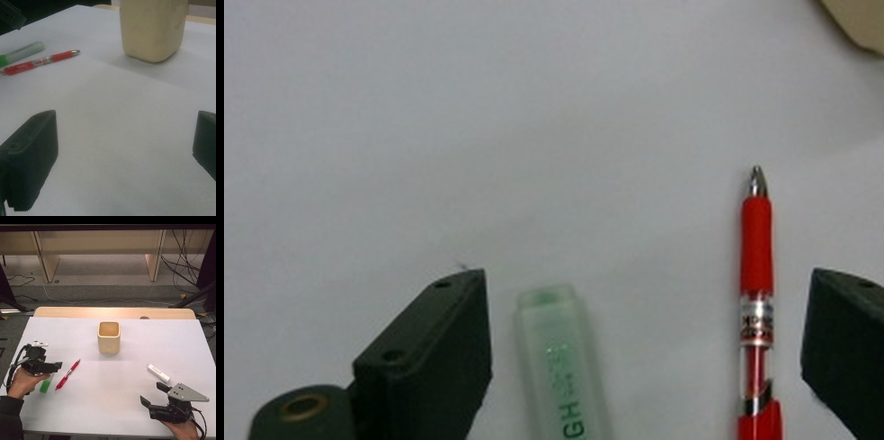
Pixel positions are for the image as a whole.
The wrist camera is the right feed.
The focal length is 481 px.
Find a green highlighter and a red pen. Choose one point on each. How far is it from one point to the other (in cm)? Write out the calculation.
Green highlighter: at (571, 408), depth ≈ 15.1 cm
Red pen: at (754, 354), depth ≈ 16.4 cm
Difference in the image plane ≈ 6.3 cm
Depth difference = 16.4 − 15.1 = 1.3 cm
Straight-line distance = √(difference in the image plane² + depth difference²) = √(6.3² + 1.3²) = 6.4 cm
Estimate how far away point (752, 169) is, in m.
0.19
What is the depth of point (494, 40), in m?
0.22
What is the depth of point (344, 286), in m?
0.17
